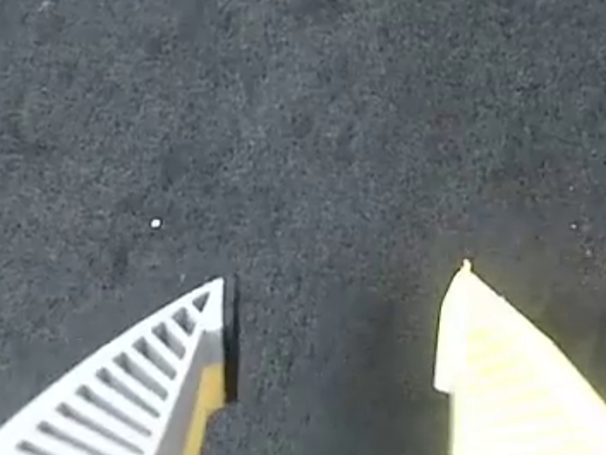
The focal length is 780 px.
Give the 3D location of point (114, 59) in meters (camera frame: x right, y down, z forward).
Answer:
(-0.044, -0.039, 0.178)

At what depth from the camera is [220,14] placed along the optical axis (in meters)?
0.18

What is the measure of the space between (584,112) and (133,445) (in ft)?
0.38

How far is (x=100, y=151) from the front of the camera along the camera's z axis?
0.570 feet

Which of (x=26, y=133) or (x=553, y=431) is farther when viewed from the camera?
(x=26, y=133)

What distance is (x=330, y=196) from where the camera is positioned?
165 millimetres

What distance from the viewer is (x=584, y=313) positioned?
0.15 m

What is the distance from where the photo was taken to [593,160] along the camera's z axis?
0.526 ft

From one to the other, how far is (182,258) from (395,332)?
47mm

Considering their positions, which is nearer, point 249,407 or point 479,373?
point 479,373

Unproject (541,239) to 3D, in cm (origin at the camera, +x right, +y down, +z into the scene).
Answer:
(4.7, 0.2, 15.8)

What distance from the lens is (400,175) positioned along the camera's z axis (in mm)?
164

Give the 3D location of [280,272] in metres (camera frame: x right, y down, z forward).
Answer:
(-0.005, 0.009, 0.163)

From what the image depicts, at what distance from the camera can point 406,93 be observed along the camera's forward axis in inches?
6.61

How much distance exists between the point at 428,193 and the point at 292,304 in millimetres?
36

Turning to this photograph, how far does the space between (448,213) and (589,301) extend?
0.102 ft

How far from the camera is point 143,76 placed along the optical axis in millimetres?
176

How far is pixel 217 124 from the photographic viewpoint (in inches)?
6.75

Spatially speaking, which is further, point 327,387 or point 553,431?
point 327,387

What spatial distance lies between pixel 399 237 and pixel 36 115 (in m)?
0.09
